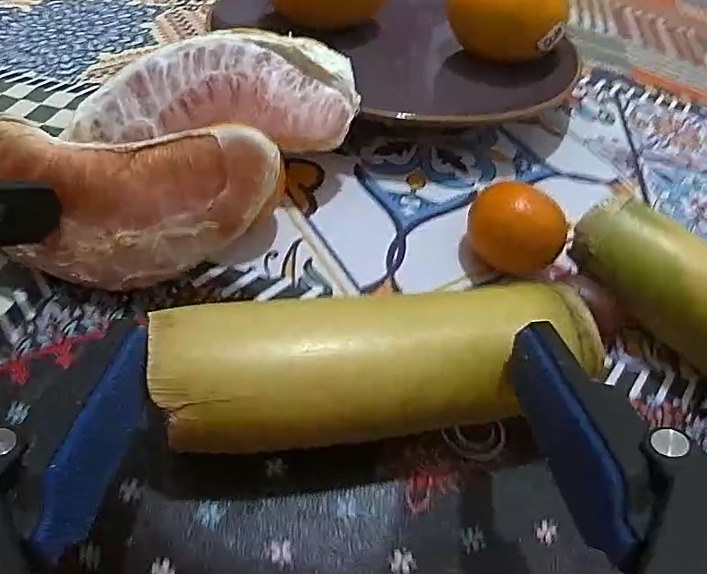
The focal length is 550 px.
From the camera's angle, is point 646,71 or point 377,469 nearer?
point 377,469

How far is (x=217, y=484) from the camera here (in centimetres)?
12.7

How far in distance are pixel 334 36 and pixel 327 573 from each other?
253 mm

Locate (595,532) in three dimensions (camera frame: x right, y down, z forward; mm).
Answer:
(37, 39, 74)

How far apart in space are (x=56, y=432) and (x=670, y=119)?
1.060 feet

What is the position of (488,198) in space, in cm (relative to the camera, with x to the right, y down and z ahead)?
(4.4, -2.8, 17.4)

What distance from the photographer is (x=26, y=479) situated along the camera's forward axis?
0.066 meters

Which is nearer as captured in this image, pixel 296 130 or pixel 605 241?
pixel 605 241

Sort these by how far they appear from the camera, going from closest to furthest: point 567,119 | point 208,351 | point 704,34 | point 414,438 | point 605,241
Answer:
point 208,351, point 414,438, point 605,241, point 567,119, point 704,34

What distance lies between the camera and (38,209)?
138mm

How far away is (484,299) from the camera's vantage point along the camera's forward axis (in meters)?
0.132

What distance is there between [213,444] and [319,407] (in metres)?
0.025

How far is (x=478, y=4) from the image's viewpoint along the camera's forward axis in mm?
239

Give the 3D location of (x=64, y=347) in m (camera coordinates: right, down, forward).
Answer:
(-0.083, 0.020, 0.146)

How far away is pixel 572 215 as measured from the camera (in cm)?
20.9

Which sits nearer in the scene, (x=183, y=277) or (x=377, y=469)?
(x=377, y=469)

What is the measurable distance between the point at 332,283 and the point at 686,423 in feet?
0.406

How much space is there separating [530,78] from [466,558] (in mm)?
220

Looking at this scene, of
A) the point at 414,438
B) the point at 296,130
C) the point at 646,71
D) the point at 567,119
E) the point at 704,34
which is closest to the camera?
the point at 414,438

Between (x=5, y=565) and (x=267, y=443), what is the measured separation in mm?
72

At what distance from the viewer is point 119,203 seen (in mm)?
144

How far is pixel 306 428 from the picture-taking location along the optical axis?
118 mm

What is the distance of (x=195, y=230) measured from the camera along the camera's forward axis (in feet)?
0.474
